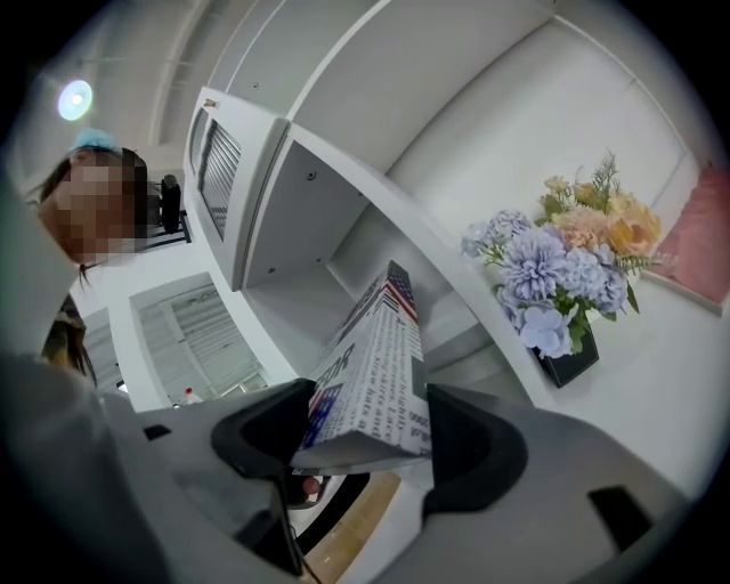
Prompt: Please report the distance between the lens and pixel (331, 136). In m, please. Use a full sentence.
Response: From the viewpoint of this photo, pixel (331, 136) is 0.177m away.

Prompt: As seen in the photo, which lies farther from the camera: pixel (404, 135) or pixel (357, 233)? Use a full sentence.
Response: Looking at pixel (404, 135) and pixel (357, 233), the one further back is pixel (357, 233).

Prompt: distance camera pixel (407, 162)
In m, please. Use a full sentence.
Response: In this image, the depth of pixel (407, 162) is roughly 0.303m.

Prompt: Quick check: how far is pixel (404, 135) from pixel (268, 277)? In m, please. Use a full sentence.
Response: The Euclidean distance from pixel (404, 135) to pixel (268, 277) measures 0.383m.

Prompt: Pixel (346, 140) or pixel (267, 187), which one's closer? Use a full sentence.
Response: Of the two, pixel (267, 187) and pixel (346, 140), the one nearest the camera is pixel (267, 187).

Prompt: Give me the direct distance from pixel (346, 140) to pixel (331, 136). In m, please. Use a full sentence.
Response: A straight line from pixel (346, 140) to pixel (331, 136) would be 0.029m long.

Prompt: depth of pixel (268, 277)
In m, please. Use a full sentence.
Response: Pixel (268, 277) sits 0.318m from the camera.

